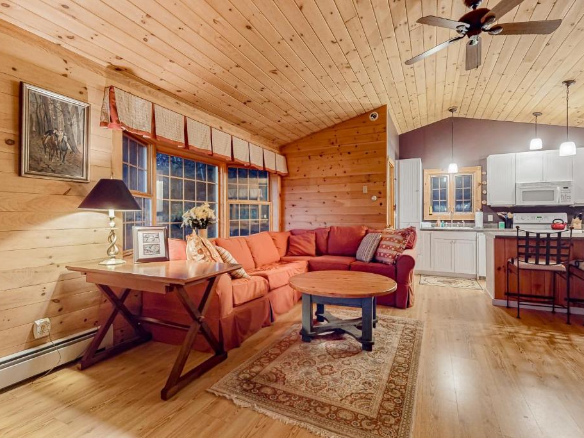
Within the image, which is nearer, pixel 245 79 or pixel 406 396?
pixel 406 396

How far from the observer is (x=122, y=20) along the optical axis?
207 centimetres

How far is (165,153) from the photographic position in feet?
11.5

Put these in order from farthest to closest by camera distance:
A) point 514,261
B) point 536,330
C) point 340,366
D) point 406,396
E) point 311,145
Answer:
point 311,145 → point 514,261 → point 536,330 → point 340,366 → point 406,396

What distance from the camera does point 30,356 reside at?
6.75 ft

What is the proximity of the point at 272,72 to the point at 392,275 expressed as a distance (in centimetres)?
275

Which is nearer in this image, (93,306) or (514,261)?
(93,306)

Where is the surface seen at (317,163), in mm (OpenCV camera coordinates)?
(456, -985, 5390)

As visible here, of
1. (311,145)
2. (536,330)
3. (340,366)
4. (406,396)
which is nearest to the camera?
(406,396)

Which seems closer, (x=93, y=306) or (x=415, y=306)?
(x=93, y=306)

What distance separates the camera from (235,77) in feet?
10.3

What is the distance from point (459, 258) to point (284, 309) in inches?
139

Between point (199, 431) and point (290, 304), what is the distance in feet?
6.95

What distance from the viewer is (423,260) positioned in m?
5.61

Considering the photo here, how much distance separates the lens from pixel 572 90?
156 inches

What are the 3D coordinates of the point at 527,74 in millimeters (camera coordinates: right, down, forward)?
(2916, -1785, 3757)

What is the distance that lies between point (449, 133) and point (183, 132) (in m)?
5.09

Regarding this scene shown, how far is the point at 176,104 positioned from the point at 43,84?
1287mm

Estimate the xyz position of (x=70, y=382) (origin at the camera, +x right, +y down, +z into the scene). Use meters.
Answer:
(-1.50, 1.11, 2.04)

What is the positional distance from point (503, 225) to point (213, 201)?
5.01 meters

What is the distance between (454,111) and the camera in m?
5.47

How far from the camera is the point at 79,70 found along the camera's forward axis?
238 centimetres

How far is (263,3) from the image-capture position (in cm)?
222
